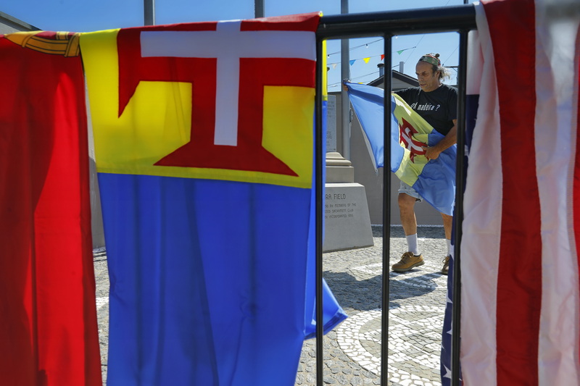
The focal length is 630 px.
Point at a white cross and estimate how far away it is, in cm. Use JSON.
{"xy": [228, 59], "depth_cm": 114.6}
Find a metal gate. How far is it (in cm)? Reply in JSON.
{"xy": [388, 30], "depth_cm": 111.9}
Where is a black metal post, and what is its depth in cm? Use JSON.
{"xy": [460, 216], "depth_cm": 114.1}
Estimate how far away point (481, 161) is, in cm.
110.2
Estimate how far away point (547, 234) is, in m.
1.07
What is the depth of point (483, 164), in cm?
110.2
